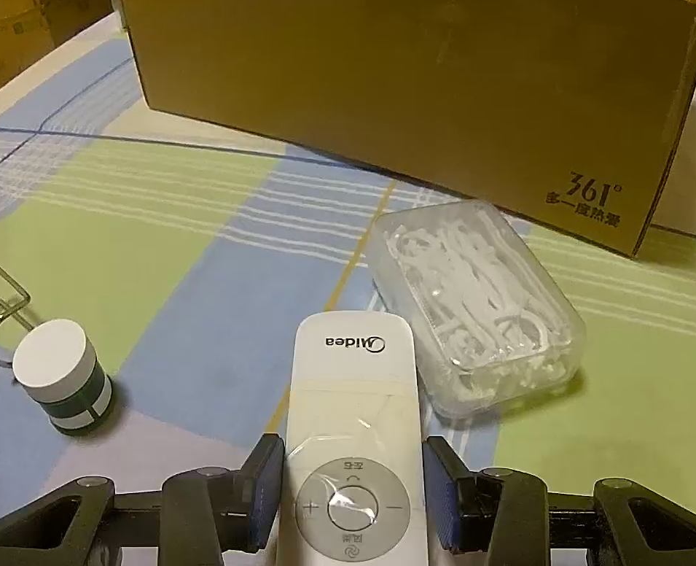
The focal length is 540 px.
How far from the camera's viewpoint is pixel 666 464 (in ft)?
0.539

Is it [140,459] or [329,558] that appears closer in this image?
[329,558]

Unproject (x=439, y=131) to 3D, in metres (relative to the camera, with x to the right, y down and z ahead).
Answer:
(0.044, -0.074, 0.256)

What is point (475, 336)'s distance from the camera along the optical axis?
0.602ft

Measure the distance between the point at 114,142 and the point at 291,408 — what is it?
27.2cm

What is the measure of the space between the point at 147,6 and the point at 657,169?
30.1cm

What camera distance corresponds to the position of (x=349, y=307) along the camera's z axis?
226mm

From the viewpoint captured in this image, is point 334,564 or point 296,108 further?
point 296,108

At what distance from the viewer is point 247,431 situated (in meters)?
0.185

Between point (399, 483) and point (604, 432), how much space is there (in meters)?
0.092

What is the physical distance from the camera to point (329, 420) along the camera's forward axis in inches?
5.71

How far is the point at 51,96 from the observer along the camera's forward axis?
41.1cm

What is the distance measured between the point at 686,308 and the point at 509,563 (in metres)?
0.204

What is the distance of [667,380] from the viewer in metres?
0.190

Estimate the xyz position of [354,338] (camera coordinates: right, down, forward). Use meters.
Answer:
(0.002, 0.017, 0.171)

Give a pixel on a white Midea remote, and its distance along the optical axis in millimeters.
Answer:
(355, 448), 138 millimeters

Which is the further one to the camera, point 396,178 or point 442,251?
point 396,178

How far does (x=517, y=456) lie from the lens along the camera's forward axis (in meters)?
0.173
